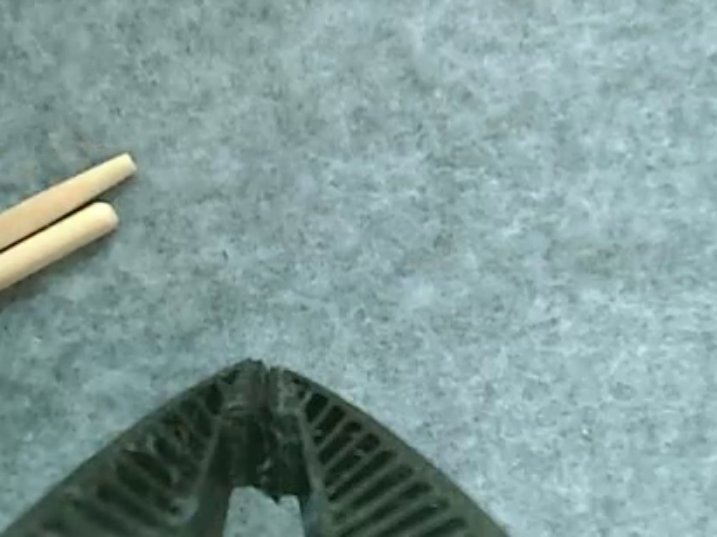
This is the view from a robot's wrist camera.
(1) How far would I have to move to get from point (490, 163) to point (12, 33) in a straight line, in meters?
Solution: 0.094 m.
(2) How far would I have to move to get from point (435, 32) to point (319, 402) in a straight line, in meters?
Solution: 0.076 m.
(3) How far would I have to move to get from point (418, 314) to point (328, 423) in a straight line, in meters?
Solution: 0.040 m.
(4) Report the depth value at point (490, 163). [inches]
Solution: 5.7 in.
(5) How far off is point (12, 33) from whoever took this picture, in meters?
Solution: 0.144 m.
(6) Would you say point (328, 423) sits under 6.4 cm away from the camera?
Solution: No.
